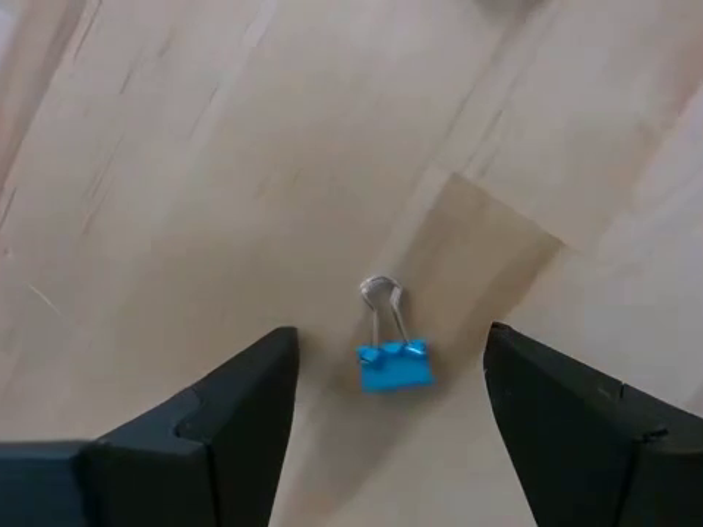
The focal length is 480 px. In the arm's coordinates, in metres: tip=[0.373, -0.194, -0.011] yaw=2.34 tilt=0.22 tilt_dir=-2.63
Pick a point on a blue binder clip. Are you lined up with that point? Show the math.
Blue binder clip: at (393, 356)
Spot straight below the gripper: (397, 350)
Error right in the picture ≈ -0.001 m
Error up in the picture ≈ -0.001 m
Picture right, in the arm's axes = (cos(yaw), sin(yaw)) = (cos(2.34), sin(2.34)) = (-0.696, 0.718)
Picture up, in the arm's axes = (-sin(yaw), cos(yaw)) = (-0.718, -0.696)
Move = error right · picture right + error up · picture up = -0.001 · (-0.696, 0.718) + (-0.001) · (-0.718, -0.696) = (0.001, 0.000) m
Goal = tip + move = (0.373, -0.194) + (0.001, 0.000) = (0.374, -0.194) m
Distance to move = √(0.001² + 0.000²) = 0.001 m
Lined up (within 0.02 m)? 0.001 < 0.02, so yes
